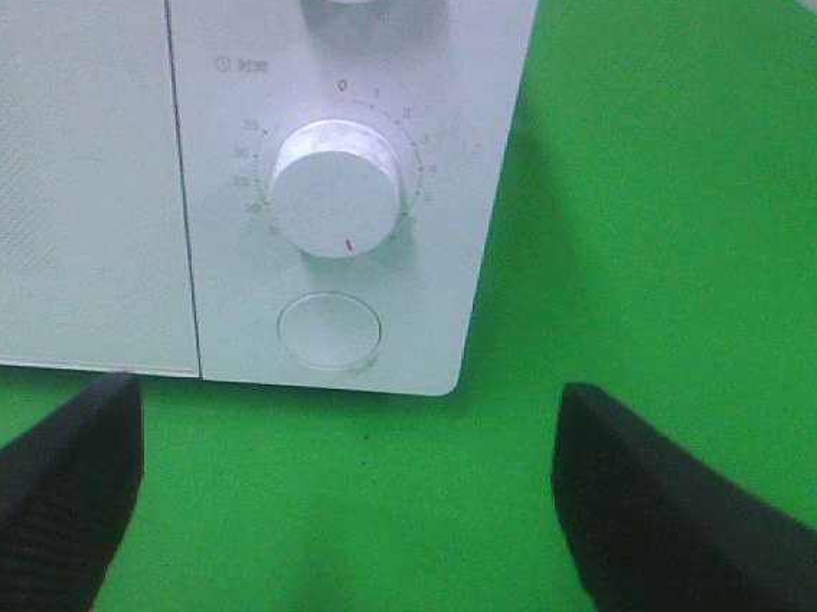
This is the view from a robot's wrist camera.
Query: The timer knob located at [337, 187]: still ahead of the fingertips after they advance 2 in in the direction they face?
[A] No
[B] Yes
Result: B
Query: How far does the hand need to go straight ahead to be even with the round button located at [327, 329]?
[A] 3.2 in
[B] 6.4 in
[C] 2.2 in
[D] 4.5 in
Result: D
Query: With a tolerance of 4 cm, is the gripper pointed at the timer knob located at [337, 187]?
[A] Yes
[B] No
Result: A
